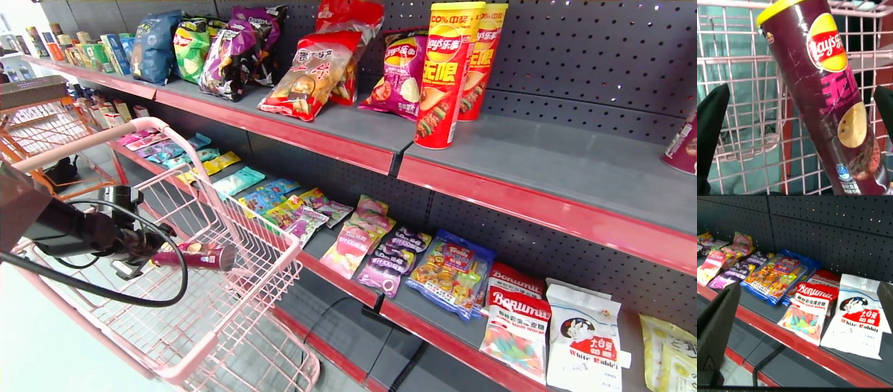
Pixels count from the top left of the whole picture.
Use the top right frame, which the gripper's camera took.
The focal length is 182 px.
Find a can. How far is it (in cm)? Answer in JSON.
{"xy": [834, 90], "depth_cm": 15.8}
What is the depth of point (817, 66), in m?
0.154
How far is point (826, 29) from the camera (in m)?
0.152
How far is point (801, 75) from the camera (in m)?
0.158
